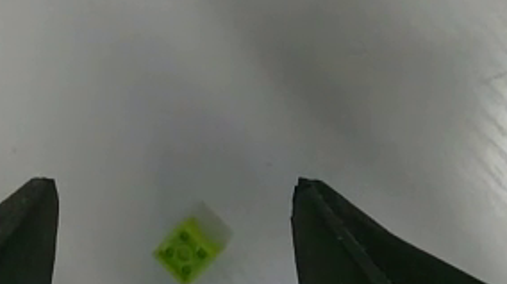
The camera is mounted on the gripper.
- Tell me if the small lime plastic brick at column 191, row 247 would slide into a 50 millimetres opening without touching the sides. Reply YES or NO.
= YES.
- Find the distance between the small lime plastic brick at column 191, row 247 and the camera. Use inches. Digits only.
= 9.1
